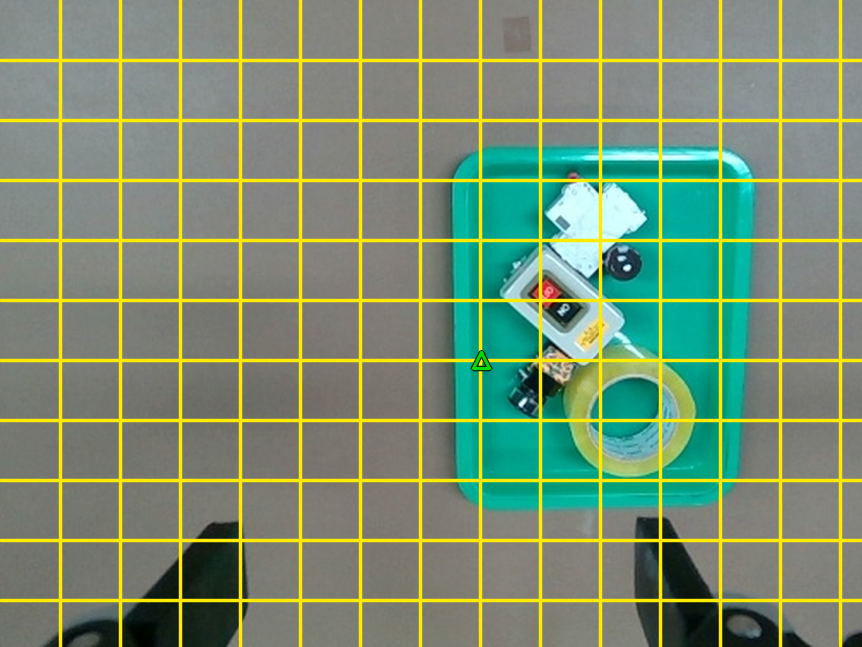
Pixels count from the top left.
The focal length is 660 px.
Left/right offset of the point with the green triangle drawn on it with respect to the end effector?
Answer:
0.7 cm to the right
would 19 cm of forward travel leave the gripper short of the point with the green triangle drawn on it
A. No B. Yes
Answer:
B
